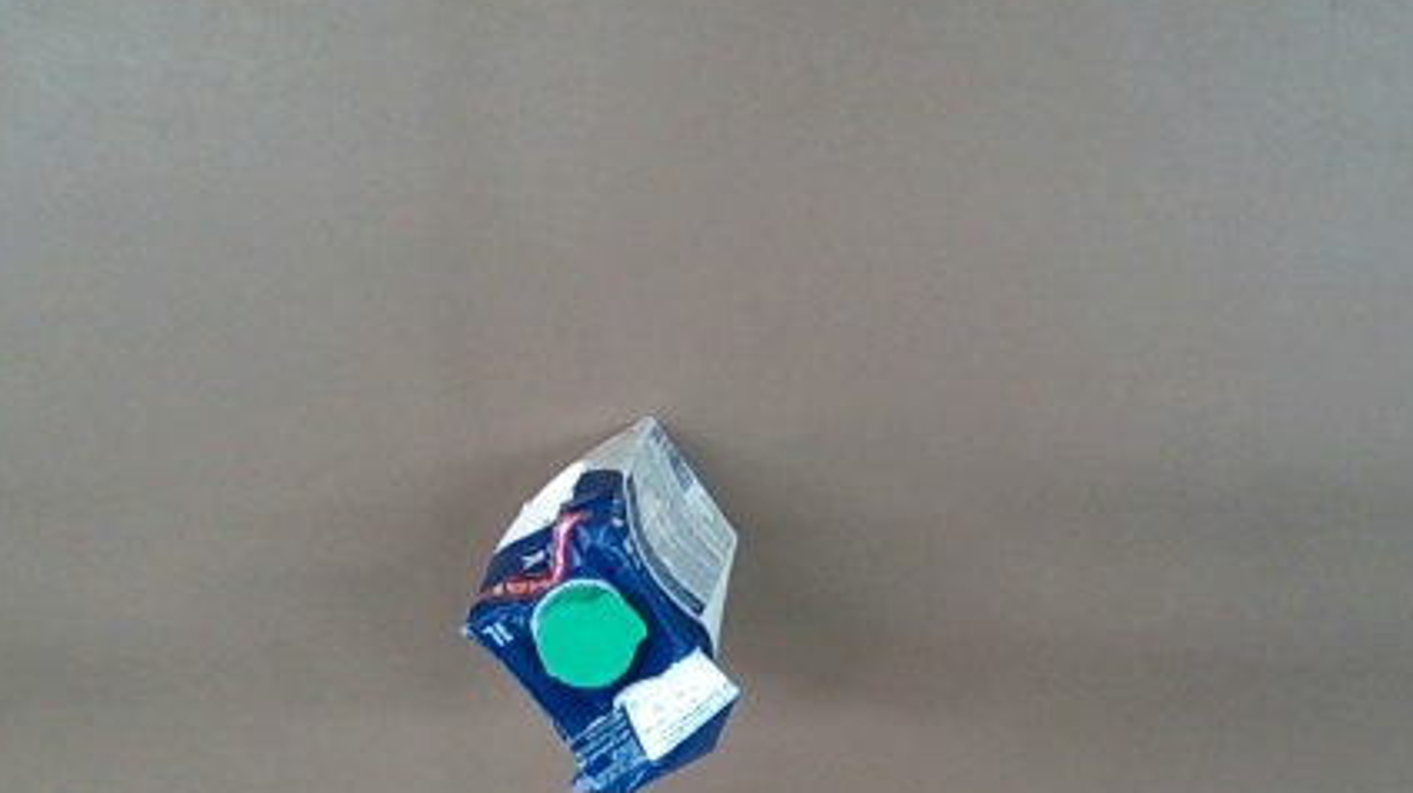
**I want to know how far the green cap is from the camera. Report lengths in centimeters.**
Around 39.8 cm.

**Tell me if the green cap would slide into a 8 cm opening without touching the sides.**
yep

